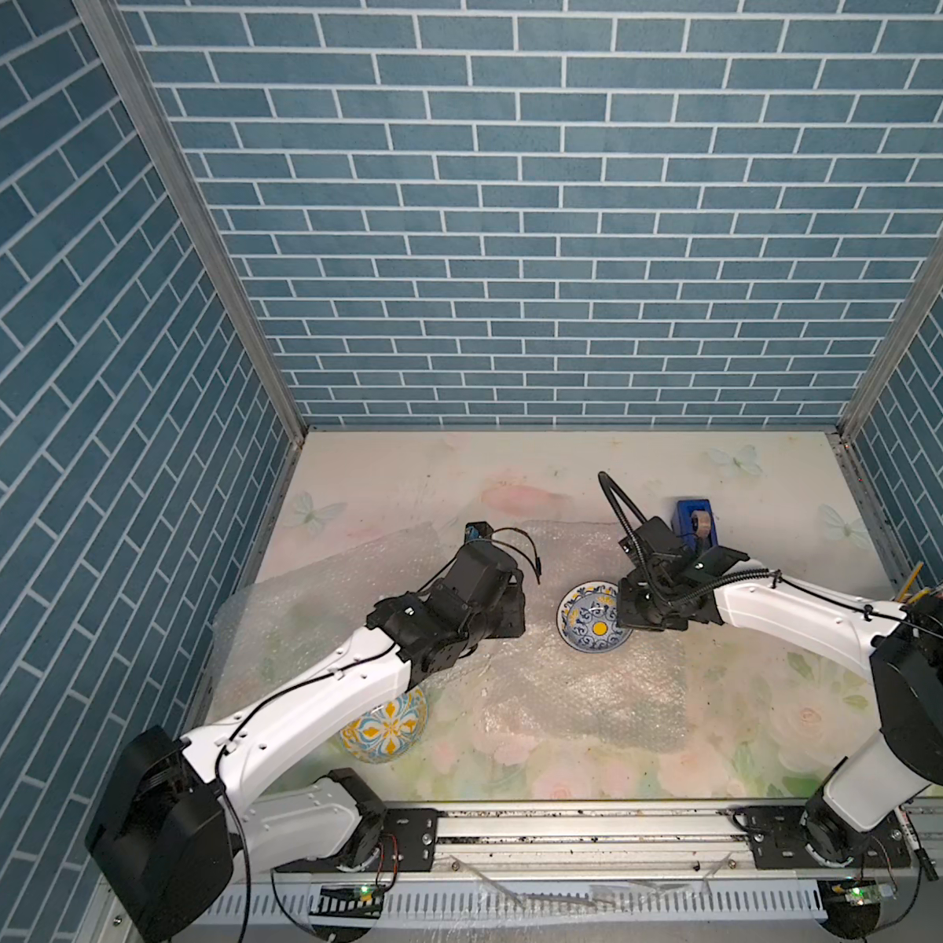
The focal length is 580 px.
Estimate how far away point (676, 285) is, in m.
1.01
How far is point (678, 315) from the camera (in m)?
1.06
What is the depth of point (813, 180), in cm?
87.7
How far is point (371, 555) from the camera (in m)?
1.03
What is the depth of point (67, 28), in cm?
68.1
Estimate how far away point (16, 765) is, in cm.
61.0
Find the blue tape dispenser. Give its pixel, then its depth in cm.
(685, 508), 102.5 cm
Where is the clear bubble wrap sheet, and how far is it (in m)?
(300, 595), 0.981 m
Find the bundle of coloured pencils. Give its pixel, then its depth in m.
(908, 594), 0.854 m
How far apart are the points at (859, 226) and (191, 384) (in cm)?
109.4
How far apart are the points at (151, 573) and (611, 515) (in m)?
0.65
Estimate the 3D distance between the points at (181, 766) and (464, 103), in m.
0.83
